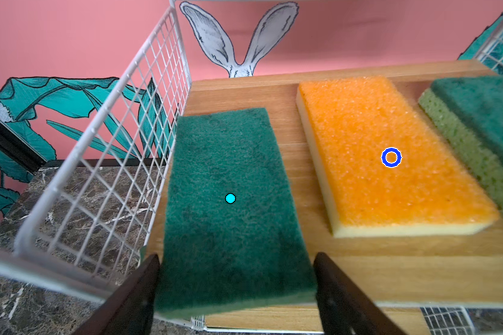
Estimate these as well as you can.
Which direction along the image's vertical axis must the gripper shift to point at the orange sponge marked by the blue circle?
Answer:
Up
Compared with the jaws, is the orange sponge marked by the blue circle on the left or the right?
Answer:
Right
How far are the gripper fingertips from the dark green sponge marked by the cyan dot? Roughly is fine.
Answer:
3 cm
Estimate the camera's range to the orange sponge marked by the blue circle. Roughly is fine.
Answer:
12 cm
